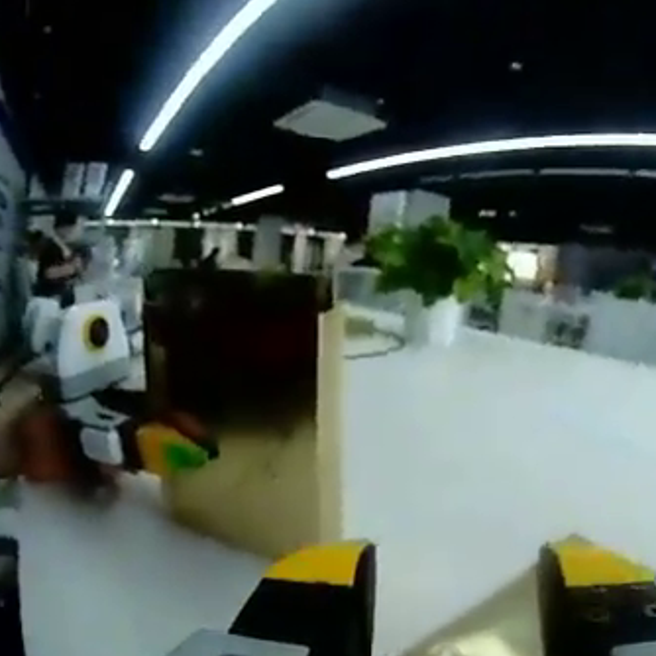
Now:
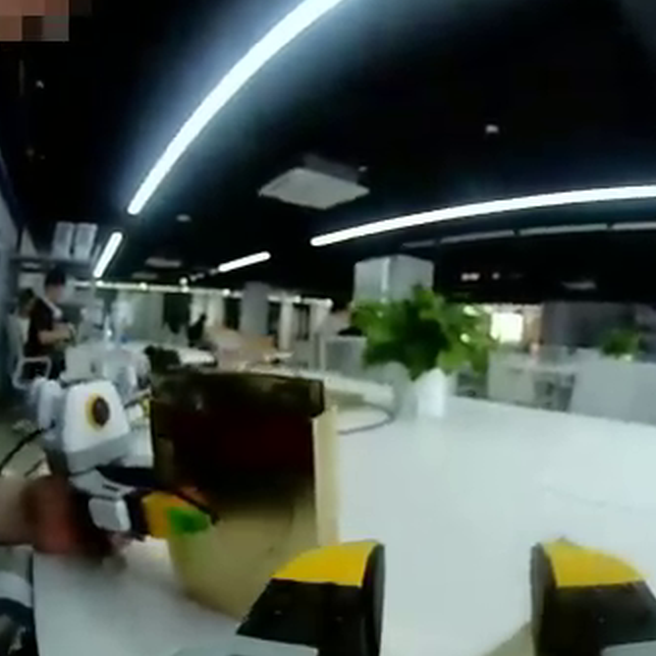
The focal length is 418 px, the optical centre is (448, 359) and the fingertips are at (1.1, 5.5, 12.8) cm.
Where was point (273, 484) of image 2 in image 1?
[273, 408]
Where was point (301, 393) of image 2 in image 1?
[307, 290]
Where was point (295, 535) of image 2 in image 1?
[295, 447]
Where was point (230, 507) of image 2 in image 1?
[228, 428]
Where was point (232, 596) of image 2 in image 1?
[227, 516]
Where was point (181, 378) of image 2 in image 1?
[177, 275]
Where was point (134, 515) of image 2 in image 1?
[127, 448]
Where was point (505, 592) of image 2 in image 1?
[512, 530]
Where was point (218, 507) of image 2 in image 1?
[216, 435]
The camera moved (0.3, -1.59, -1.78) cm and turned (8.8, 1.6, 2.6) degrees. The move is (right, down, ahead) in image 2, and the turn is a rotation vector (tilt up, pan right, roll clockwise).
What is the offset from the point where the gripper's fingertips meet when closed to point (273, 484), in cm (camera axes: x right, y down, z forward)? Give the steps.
In image 1: (273, 408)
Lens distortion: too large to triangulate
Estimated depth ≈ 21.2 cm
Right of the camera ≈ -9.8 cm
Down from the camera ≈ 7.0 cm
Offset = (right, down, depth) − fingertips = (-9.8, 7.0, 21.2) − (1.1, 5.5, 12.8) = (-10.9, 1.5, 8.4) cm
If I closed now, would that point be between the fingertips? no
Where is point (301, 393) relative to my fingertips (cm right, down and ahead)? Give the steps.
In image 1: (307, 290)
Lens distortion: too large to triangulate
Estimated depth ≈ 20.9 cm
Right of the camera ≈ -7.7 cm
Down from the camera ≈ 1.8 cm
Offset = (right, down, depth) − fingertips = (-7.7, 1.8, 20.9) − (1.1, 5.5, 12.8) = (-8.8, -3.7, 8.1) cm
If I closed now, would that point be between the fingertips? no
